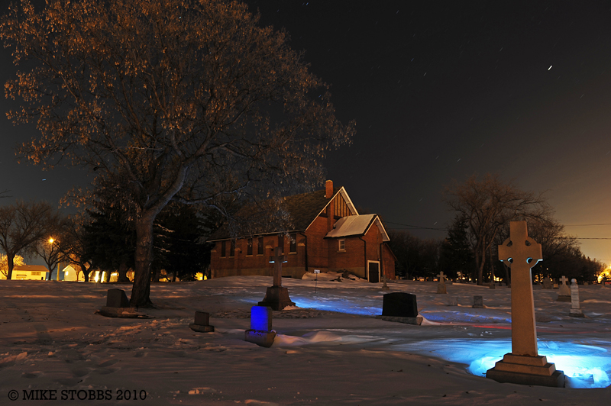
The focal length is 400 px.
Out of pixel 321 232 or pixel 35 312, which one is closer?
pixel 35 312

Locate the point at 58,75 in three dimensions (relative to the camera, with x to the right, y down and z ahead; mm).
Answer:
(-9208, -4768, 14867)

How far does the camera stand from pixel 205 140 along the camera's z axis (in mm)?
16000

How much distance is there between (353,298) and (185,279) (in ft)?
121

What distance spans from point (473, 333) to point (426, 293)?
18.1 meters

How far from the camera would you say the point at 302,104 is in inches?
674

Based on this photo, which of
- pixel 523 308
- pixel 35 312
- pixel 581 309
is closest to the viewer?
pixel 523 308

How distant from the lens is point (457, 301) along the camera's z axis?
22422mm

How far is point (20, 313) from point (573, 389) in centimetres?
1473

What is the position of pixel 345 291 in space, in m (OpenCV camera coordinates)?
(2.59, 5.75, 25.80)

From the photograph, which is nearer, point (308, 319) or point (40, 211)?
point (308, 319)

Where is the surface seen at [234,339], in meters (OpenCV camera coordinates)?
(-1.58, 3.04, 8.84)

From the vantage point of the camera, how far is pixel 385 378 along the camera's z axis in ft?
17.5

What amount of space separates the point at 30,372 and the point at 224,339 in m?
4.34

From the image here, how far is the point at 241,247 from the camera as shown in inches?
1779

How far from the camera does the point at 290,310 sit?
1672 cm

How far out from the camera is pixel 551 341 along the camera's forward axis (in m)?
7.93

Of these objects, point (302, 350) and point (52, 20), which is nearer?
point (302, 350)

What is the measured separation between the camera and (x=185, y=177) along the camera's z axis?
55.6ft

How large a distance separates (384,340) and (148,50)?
13.7 metres

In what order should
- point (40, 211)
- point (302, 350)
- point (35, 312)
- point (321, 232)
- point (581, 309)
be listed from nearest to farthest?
point (302, 350) < point (35, 312) < point (581, 309) < point (321, 232) < point (40, 211)

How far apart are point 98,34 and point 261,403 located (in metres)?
15.7

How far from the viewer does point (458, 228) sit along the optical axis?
6681cm
